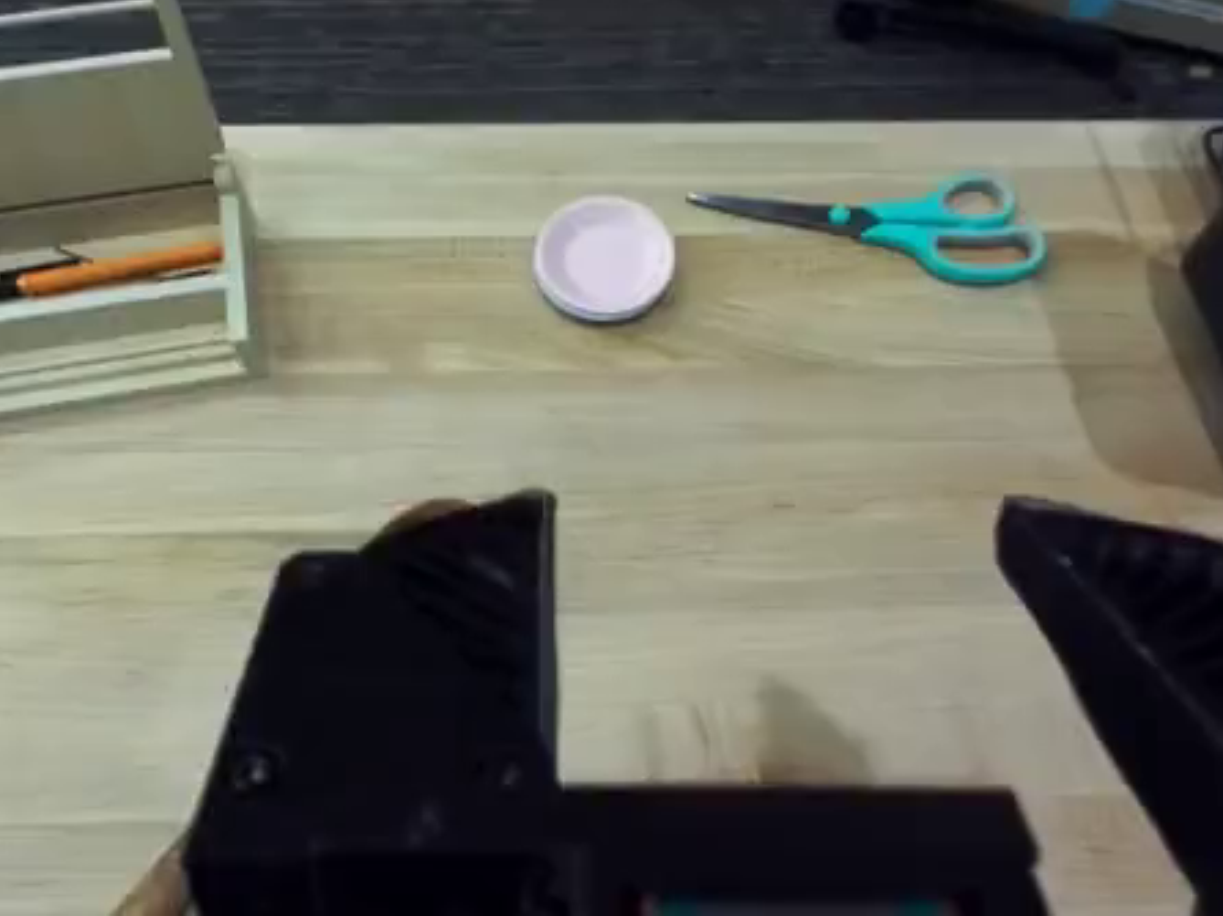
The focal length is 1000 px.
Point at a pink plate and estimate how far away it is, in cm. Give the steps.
Pixel: (604, 245)
Endpoints: (536, 260), (673, 260)
Apparent size = 673 - 536 = 137 px
Real size ≈ 7.9 cm
Depth = focal length · real size / apparent size = 1000 · 7.9 / 137 = 57.7 cm
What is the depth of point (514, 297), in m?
0.579
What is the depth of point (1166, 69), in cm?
185.8
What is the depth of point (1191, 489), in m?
0.532
